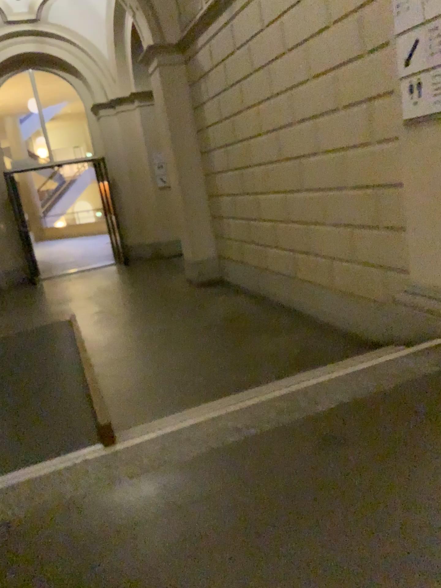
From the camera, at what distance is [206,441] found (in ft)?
6.76

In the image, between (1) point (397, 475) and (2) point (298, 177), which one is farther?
(2) point (298, 177)

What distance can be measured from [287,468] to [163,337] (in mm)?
3093

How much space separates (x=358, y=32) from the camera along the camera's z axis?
3.10m

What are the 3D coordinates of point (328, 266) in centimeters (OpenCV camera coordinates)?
(92, -18, 417)

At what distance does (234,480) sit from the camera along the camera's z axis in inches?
69.7

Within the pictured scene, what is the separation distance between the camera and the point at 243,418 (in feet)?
7.19

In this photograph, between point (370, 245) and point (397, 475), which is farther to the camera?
point (370, 245)

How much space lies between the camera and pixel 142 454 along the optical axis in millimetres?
2033

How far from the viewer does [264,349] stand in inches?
160

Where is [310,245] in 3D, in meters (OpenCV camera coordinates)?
(0.81, -0.37, 4.39)

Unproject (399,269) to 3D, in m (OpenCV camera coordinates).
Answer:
(1.18, -0.12, 3.24)

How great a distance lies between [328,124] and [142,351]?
2475 millimetres

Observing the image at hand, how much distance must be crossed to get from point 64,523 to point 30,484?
364 millimetres

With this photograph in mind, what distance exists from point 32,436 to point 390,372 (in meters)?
1.80

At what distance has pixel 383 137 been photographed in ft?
10.2

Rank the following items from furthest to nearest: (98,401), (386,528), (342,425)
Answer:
(98,401), (342,425), (386,528)

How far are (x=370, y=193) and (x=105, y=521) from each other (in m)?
2.65

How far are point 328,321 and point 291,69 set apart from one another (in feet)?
6.94

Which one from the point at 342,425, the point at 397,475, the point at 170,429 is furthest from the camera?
the point at 170,429

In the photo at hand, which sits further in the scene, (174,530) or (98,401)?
(98,401)

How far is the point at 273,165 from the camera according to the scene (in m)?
4.66

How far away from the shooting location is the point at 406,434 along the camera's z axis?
1.87 meters
